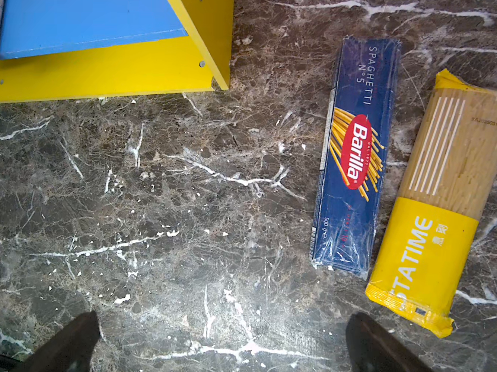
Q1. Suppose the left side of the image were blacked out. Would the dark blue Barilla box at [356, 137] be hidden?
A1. No.

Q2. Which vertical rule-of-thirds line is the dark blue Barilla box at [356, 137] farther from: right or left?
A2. Left.

